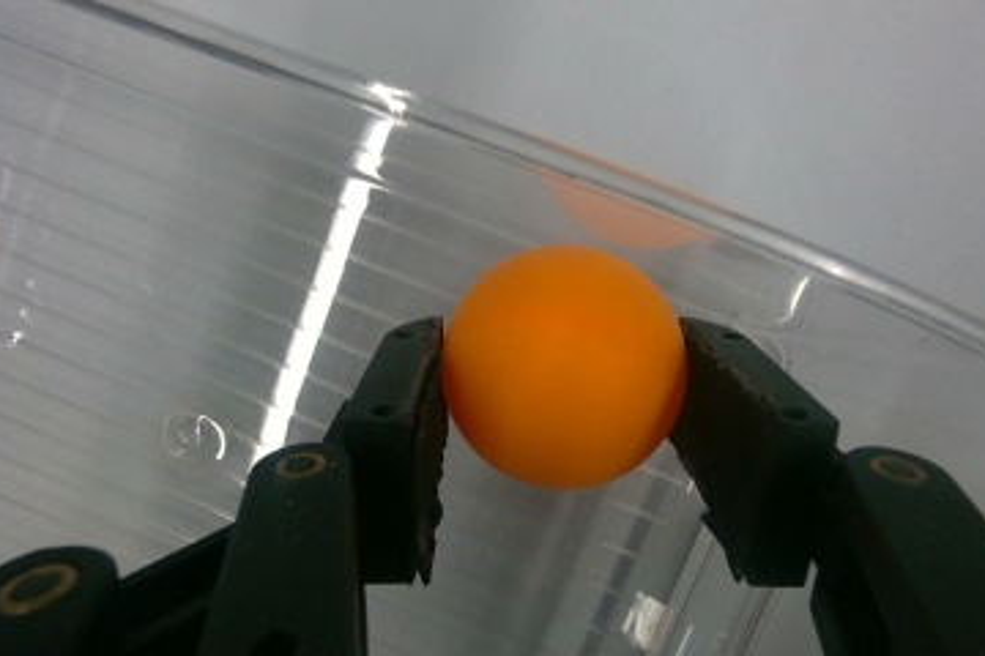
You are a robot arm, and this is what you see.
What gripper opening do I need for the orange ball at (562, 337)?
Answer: roughly 3.5 centimetres
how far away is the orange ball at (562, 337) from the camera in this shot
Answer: roughly 7.7 centimetres
